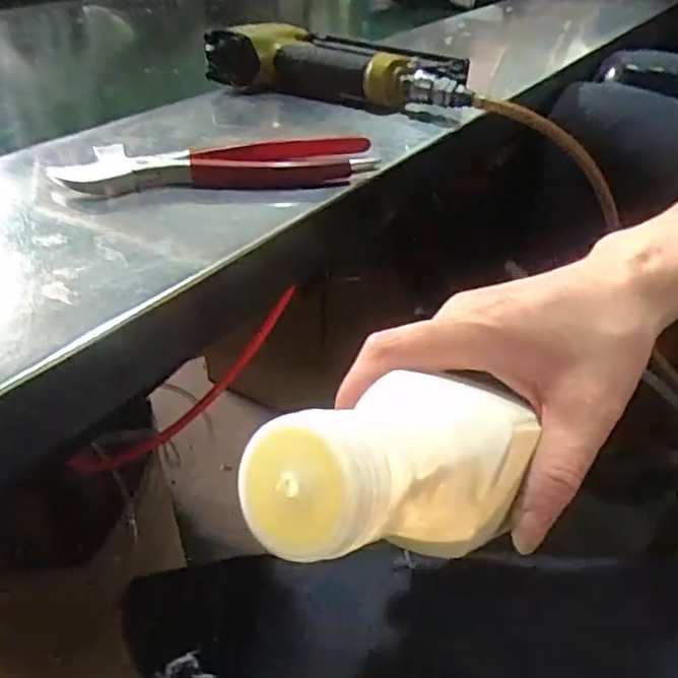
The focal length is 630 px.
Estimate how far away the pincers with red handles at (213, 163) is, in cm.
38.8
